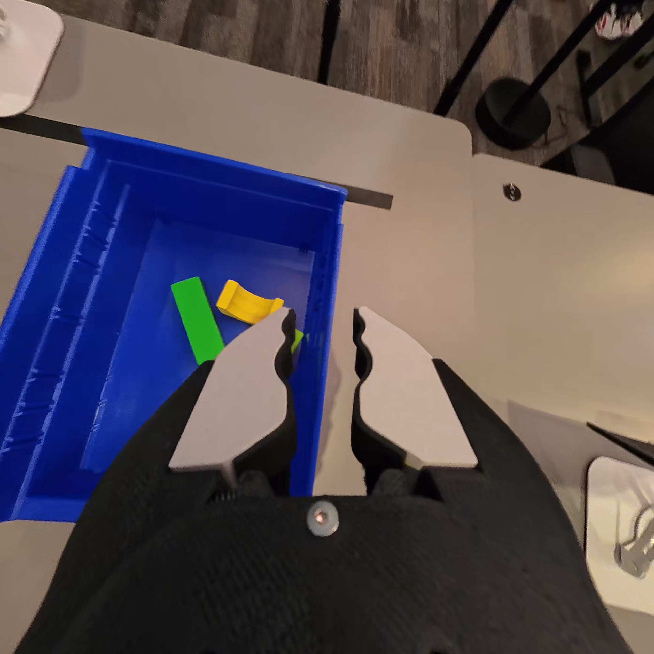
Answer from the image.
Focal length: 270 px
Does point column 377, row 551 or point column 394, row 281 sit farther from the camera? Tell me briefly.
point column 394, row 281
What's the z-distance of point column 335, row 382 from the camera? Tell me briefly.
I'd say 31.0 cm.
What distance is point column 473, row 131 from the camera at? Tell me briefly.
Approximately 142.1 cm.
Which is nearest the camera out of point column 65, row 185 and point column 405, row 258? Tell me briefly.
Pretty sure it's point column 65, row 185.
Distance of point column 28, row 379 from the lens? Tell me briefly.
19.3 cm or so.
